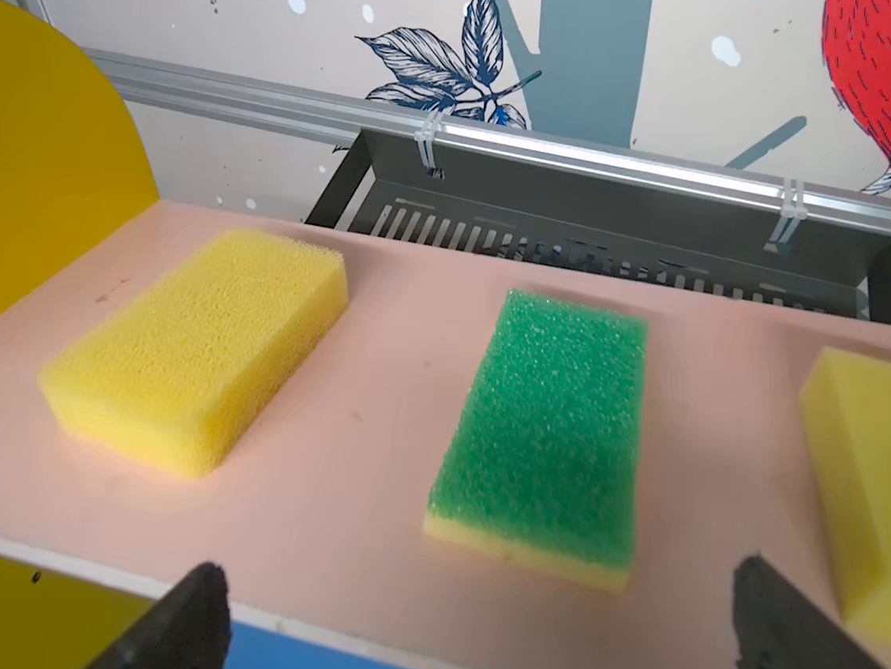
With y measured upward from the image's bottom edge, is the y of the green-topped sponge located at (533, 494) less than the y of the coarse yellow block located at (165, 381)? yes
Which has fewer pixel columns between it and the image's left edge: the green-topped sponge located at (533, 494) or the coarse yellow block located at (165, 381)? the coarse yellow block
As a diptych made by cutting this image in two, which panel omits the coarse yellow block located at (165, 381), right or left? right
